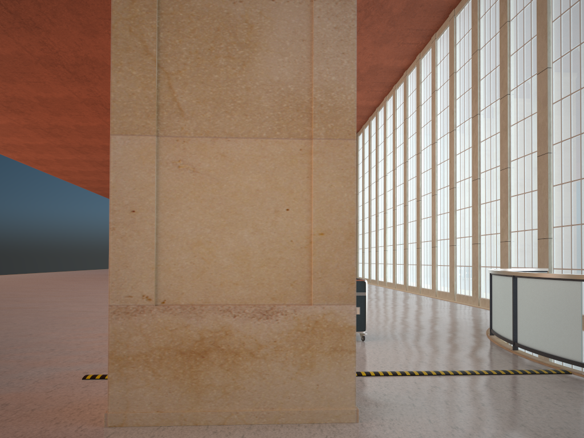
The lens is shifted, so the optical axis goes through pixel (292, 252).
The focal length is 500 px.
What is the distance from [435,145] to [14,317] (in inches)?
1061

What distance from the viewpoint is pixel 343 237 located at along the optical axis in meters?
6.30

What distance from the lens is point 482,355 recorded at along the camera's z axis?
10.7 m

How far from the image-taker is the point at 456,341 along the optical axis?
496 inches

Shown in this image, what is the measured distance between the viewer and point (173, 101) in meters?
6.21

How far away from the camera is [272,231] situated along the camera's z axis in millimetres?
6271

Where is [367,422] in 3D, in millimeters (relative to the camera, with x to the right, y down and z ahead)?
(937, 2111, 6259)

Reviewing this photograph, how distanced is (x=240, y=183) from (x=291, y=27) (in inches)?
81.4

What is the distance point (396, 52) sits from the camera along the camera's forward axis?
122ft

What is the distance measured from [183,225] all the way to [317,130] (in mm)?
2041

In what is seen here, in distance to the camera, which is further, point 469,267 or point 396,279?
point 396,279

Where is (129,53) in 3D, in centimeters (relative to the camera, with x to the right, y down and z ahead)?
(-198, -242, 616)

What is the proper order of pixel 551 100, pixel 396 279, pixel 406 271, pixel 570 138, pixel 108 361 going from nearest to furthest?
pixel 108 361 → pixel 570 138 → pixel 551 100 → pixel 406 271 → pixel 396 279

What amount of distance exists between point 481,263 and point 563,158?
8.44m

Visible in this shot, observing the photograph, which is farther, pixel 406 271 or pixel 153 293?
pixel 406 271

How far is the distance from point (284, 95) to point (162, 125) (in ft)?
5.10

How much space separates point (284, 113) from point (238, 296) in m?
2.36

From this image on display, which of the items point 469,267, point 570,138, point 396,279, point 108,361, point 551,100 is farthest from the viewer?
point 396,279

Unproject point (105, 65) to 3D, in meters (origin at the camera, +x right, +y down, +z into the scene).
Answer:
(-14.77, -14.73, 39.91)

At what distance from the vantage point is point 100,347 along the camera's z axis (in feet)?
37.8

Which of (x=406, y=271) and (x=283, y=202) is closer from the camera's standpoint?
(x=283, y=202)

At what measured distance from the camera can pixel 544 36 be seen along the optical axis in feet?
68.7

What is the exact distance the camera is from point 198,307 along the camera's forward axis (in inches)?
243
